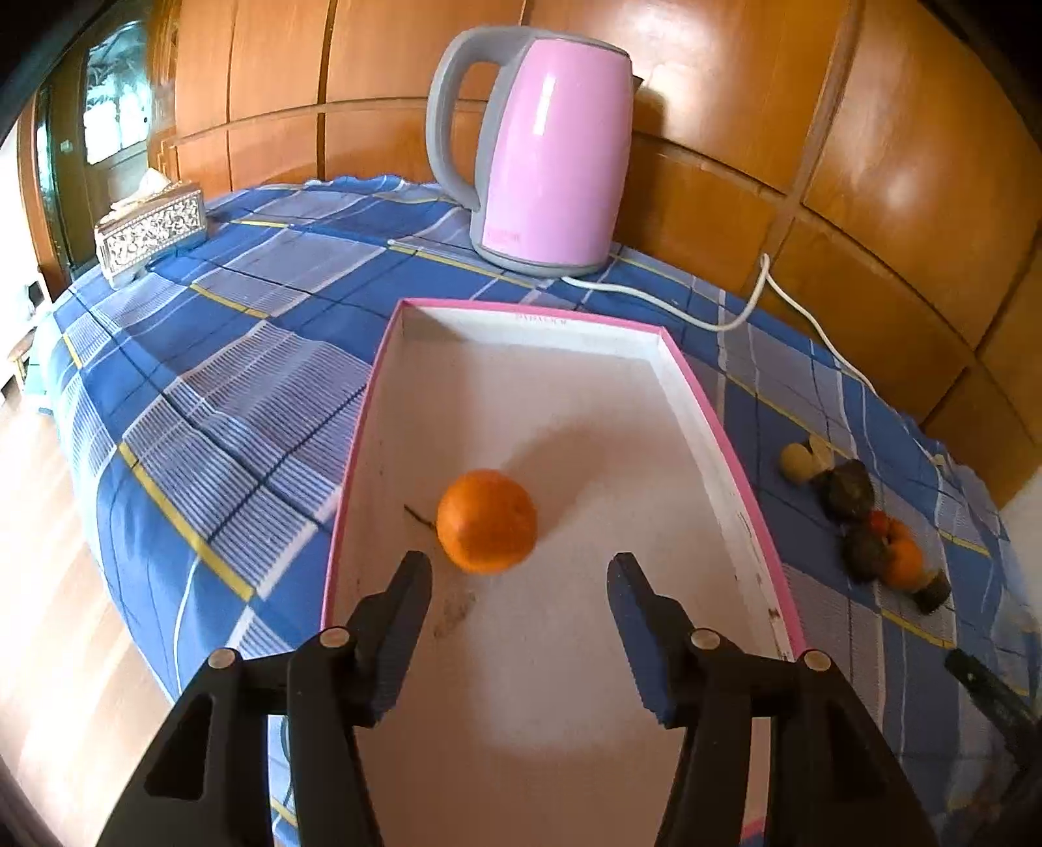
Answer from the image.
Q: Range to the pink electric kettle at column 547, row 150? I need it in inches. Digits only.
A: 10.3
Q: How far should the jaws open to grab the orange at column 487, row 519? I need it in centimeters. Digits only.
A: 4.0
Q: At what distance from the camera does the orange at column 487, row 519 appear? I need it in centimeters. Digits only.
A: 14.0
